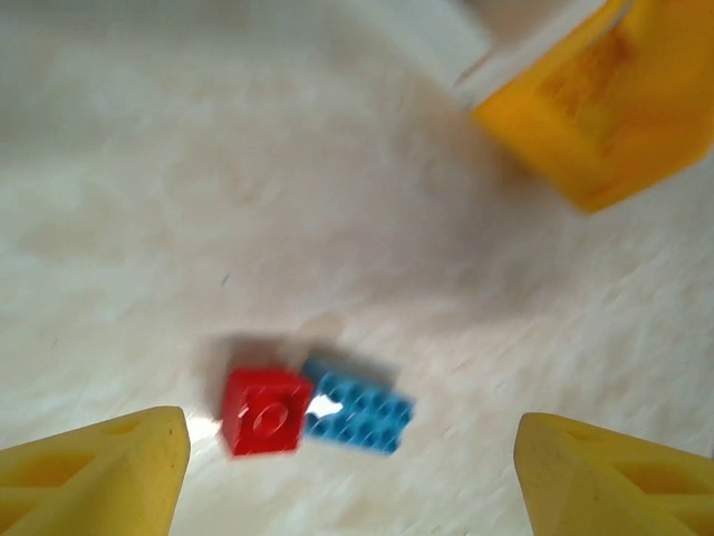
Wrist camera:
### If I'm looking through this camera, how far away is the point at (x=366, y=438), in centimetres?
around 21.7 cm

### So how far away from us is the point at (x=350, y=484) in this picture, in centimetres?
around 24.9 cm

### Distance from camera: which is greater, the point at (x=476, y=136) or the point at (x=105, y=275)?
the point at (x=476, y=136)

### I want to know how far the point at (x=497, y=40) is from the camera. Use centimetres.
around 18.4 cm

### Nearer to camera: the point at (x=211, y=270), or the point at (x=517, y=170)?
the point at (x=211, y=270)

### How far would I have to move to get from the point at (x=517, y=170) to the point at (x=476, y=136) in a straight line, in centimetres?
around 4.1 cm

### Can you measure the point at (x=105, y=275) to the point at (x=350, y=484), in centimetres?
around 17.4 cm

